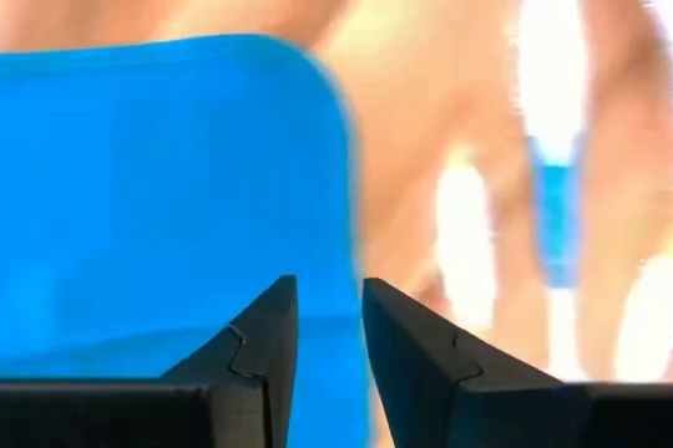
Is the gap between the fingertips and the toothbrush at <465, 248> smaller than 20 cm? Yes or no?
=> Yes.
